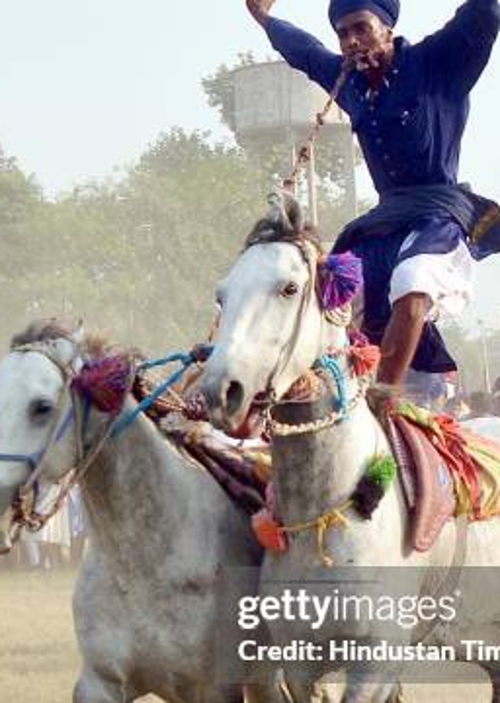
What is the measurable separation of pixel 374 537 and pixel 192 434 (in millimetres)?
1010

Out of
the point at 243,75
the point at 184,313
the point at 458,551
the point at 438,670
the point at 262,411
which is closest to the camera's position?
the point at 262,411

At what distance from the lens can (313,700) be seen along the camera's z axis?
23.1ft

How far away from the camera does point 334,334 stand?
16.6ft

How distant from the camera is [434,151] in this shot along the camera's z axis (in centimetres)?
616

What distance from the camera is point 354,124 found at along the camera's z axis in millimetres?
6248

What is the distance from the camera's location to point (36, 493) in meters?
5.19

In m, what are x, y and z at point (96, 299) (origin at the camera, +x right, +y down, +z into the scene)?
(-5.89, -1.98, 58.98)

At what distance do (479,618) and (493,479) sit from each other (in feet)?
2.09

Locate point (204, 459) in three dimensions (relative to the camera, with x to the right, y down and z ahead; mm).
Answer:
(-175, 413, 5812)

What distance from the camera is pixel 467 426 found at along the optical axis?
659 centimetres

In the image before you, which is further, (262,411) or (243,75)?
(243,75)

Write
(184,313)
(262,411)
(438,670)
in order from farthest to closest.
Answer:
(184,313), (438,670), (262,411)

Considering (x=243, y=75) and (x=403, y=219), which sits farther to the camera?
(x=243, y=75)

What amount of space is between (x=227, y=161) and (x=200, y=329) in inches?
277

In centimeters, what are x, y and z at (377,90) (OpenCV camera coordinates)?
(51, -104, 617)

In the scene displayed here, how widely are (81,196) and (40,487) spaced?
215 feet

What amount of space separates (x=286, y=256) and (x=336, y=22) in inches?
63.7

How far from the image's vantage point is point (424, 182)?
20.5ft

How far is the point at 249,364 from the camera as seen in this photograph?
178 inches

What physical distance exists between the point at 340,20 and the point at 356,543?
2.16m

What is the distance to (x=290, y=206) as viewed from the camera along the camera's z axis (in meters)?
4.93

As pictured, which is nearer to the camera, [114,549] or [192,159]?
[114,549]
